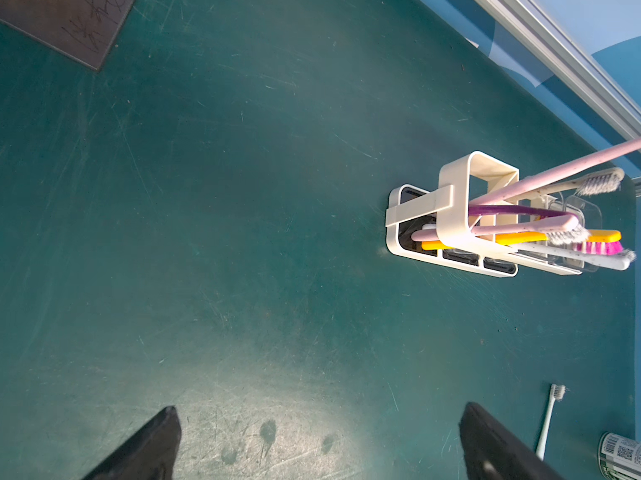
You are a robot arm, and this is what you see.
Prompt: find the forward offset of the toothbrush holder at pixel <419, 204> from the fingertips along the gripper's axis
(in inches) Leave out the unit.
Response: 8.6

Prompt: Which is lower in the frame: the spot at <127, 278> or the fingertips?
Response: the fingertips

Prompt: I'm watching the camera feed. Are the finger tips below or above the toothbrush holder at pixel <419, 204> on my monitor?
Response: below

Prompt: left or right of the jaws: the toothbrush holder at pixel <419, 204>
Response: right

